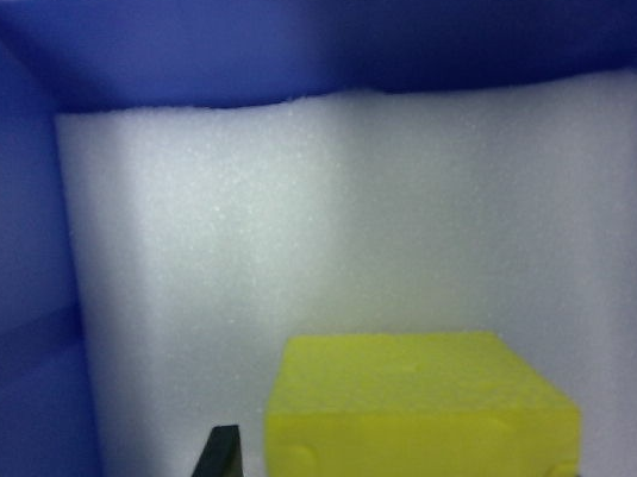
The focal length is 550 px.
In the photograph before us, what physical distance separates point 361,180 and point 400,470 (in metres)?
0.096

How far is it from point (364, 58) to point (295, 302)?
8.4 centimetres

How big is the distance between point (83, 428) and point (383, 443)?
0.112m

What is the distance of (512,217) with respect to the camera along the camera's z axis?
0.189 metres

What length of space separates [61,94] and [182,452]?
0.129 m

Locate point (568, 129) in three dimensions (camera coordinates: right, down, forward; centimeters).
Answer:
(8.5, -3.7, 18.6)

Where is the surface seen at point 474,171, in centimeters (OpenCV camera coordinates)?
(5.3, -2.3, 18.8)

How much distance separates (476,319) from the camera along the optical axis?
192mm

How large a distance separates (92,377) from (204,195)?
7.5 cm

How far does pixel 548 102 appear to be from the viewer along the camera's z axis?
18.5 centimetres

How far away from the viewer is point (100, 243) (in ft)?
0.622

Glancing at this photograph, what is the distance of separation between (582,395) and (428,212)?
88mm

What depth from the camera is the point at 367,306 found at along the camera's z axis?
7.57 inches

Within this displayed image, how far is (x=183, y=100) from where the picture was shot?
0.602 feet

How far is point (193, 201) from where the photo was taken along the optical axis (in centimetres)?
18.9

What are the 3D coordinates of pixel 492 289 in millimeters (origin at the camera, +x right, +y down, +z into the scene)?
(61, 18, 191)

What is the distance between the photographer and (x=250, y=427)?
0.195 meters

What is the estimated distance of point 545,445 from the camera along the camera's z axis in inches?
4.83
